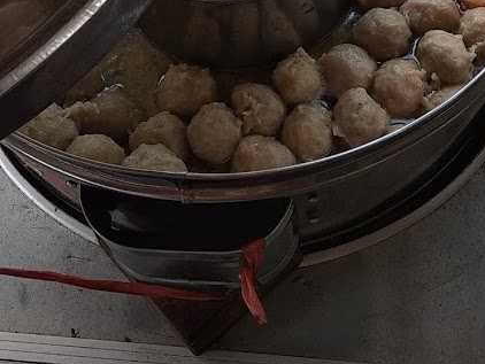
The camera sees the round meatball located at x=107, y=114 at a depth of 613 mm.
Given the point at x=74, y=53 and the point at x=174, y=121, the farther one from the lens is the point at x=174, y=121.
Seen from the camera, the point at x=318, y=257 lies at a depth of 605 mm.
